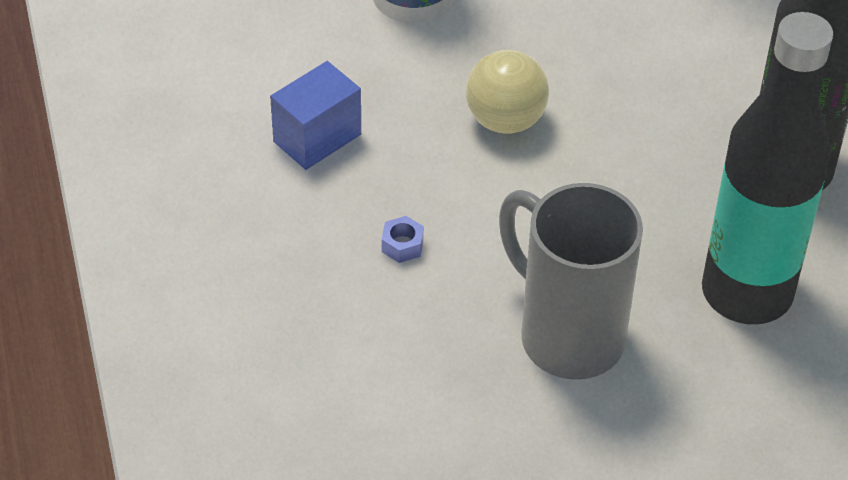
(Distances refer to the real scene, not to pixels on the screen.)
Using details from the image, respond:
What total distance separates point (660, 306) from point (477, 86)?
19.5cm

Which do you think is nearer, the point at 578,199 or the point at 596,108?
the point at 578,199

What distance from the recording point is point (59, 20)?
1.43 meters

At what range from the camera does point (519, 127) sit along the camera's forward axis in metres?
1.34

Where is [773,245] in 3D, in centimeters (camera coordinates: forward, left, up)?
(119.7, -21.1, -0.3)

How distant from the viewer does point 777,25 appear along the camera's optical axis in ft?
4.07

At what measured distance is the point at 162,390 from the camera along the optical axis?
122.1 centimetres

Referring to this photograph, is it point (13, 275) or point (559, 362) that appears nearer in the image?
point (559, 362)

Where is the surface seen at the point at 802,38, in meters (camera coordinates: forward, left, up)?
(1.096, -0.210, 0.112)

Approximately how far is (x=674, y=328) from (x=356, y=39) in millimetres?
330

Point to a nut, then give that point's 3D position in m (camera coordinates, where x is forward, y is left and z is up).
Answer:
(405,230), at (1.297, 0.012, 0.006)

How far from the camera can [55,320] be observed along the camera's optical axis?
234.1 cm

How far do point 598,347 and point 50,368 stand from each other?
1218 mm

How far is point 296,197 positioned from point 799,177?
13.71 inches

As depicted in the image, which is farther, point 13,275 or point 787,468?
point 13,275

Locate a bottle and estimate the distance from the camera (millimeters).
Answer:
(772, 182), 1155 millimeters

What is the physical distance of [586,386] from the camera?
122.7 cm

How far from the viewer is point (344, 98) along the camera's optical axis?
1318 millimetres

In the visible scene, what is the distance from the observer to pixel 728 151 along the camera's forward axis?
46.32 inches
